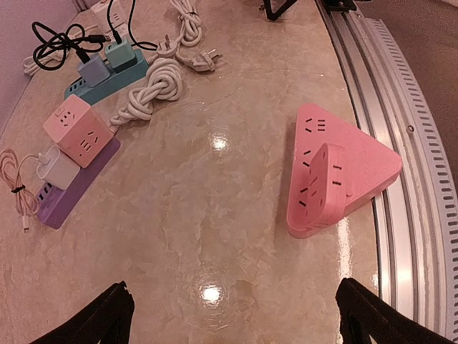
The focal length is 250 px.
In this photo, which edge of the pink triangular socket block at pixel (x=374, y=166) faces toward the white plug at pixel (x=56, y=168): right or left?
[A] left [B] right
[A]
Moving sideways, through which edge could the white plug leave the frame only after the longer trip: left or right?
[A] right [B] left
[A]
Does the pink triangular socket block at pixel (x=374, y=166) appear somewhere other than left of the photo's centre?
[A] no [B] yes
[B]
